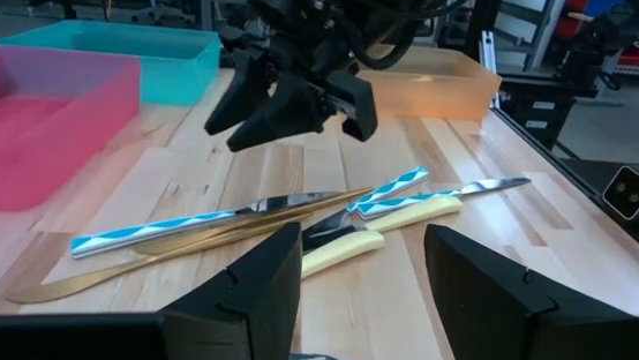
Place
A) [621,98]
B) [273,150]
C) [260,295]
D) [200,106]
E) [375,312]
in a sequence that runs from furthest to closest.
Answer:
[621,98] > [200,106] > [273,150] > [375,312] > [260,295]

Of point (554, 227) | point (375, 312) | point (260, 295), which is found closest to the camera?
point (260, 295)

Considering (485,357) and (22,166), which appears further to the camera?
(22,166)

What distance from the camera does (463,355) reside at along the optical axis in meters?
0.08

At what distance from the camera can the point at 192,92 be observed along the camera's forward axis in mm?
516

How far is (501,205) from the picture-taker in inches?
14.72

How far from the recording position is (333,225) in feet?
1.03

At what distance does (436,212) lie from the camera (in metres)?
0.34

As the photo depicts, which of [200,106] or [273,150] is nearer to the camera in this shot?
[273,150]

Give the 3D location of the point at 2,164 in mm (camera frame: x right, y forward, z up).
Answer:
(-233, 277, 12)

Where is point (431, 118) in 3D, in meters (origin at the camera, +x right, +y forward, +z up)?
(0.169, 0.555, 0.093)

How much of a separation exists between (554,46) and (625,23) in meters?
3.65

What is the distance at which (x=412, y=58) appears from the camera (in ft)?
2.23

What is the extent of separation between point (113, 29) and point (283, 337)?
0.70m

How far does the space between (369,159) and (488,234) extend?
0.15m

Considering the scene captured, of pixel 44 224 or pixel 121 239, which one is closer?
pixel 121 239

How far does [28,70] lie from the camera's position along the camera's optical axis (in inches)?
18.92

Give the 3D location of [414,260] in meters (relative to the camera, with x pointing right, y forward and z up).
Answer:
(0.076, 0.296, -0.064)

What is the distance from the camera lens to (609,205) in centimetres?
37.2

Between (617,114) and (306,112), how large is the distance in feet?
13.27

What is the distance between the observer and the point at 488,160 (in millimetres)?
455

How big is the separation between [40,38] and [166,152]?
32.8 cm

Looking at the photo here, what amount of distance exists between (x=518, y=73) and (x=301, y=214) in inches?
26.01
